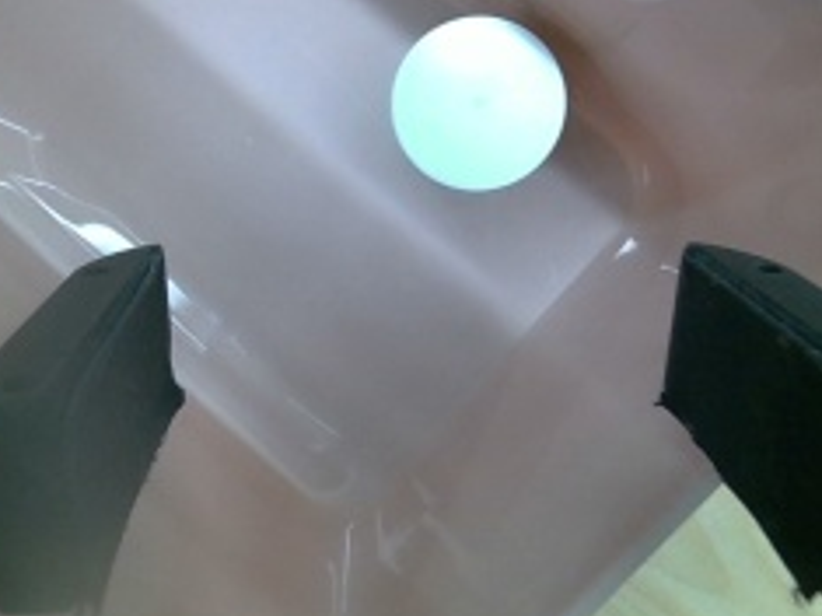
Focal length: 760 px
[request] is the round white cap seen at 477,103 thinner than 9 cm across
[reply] Yes
